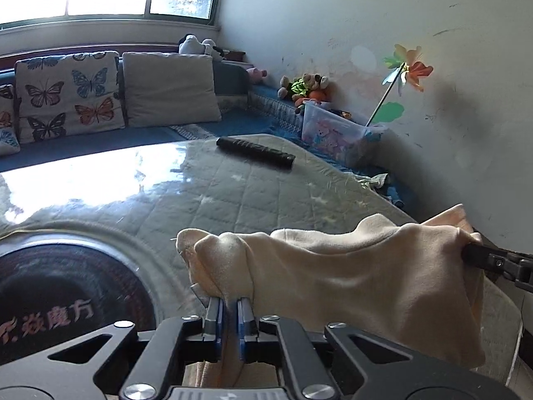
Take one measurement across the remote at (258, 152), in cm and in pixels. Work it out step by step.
Actual size: about 16.4 cm
Edge pixels: (217, 140), (293, 162)
Size in the image = sqrt((293 - 217)^2 + (162 - 140)^2) = 79 px
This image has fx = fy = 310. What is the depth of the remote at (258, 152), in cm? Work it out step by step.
Distance from the camera = focal length * actual size / size in the image = 310 * 16.4 / 79 = 64.4 cm
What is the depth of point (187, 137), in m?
1.593
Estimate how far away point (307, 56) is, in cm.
182.4
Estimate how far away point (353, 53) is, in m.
1.539
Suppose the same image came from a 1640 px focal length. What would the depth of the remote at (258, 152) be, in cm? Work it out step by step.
Distance from the camera = focal length * actual size / size in the image = 1640 * 16.4 / 79 = 340.5 cm
